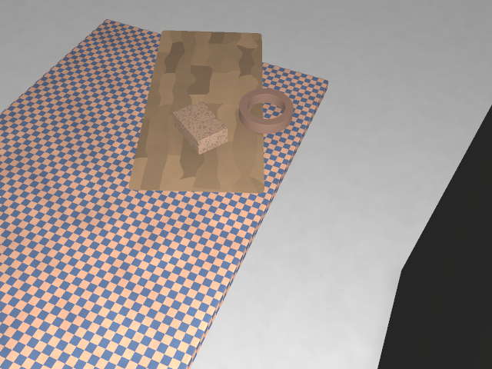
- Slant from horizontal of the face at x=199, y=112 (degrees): 0
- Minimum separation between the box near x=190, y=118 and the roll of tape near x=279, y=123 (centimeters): 5
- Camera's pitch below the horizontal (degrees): 50
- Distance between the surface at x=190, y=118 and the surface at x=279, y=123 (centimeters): 17
